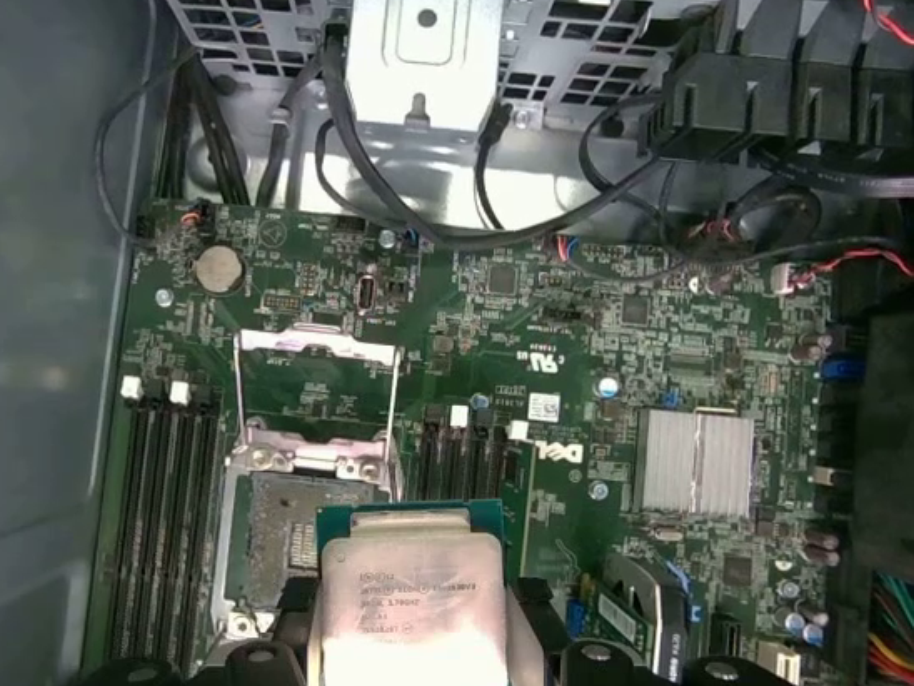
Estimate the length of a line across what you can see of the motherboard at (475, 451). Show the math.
Actual size ≈ 30.0 cm
Edge pixels: (111, 432), (812, 469)
Size in the image = √((812 - 111)² + (469 - 432)²) = 702 px
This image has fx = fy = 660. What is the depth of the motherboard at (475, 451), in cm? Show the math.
Depth = focal length × actual size / size in the image = 660 × 30.0 / 702 = 28.2 cm
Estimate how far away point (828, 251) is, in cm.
28.3
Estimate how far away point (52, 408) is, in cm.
24.1
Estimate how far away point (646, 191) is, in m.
0.289
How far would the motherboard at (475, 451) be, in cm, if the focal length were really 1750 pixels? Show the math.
Depth = focal length × actual size / size in the image = 1750 × 30.0 / 702 = 74.8 cm
